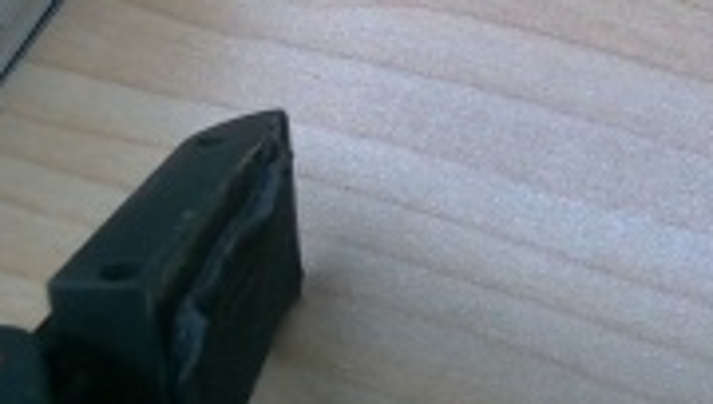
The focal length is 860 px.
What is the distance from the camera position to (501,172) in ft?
0.366

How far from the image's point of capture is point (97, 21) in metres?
0.130

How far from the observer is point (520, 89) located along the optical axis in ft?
0.381

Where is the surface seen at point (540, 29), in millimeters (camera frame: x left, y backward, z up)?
(-26, -119, 25)

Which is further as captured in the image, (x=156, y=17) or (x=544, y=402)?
(x=156, y=17)

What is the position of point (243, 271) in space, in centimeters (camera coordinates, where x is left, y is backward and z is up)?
(0.9, -7.8, -0.6)

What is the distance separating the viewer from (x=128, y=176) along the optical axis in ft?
0.392

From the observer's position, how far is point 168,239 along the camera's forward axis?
67 mm

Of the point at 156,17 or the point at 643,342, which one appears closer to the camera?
the point at 643,342

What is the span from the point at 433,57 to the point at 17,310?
0.061 meters

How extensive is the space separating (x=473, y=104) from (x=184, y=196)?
0.175 feet

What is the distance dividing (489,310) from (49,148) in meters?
0.062

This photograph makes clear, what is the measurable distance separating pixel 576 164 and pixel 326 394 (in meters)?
0.042

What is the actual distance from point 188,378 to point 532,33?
74 millimetres

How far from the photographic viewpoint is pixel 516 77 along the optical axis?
0.117 m

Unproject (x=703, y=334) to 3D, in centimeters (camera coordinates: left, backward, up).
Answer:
(-4.1, -10.0, -1.6)

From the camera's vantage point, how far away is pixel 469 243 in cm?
10.9

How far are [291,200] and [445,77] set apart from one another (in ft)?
0.125

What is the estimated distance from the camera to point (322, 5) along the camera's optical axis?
0.126 m

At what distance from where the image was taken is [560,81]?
11.6 cm
